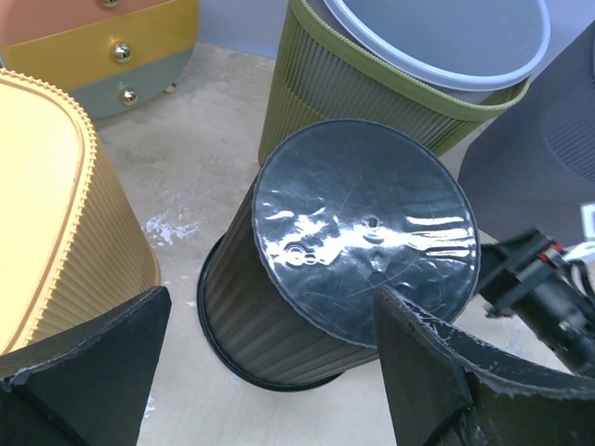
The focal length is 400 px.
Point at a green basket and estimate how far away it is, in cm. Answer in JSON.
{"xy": [335, 83], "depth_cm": 37.7}
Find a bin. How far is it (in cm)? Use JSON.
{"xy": [584, 144], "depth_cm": 45.9}
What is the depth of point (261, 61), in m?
0.689
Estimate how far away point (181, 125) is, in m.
0.601
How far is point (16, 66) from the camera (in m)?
0.405
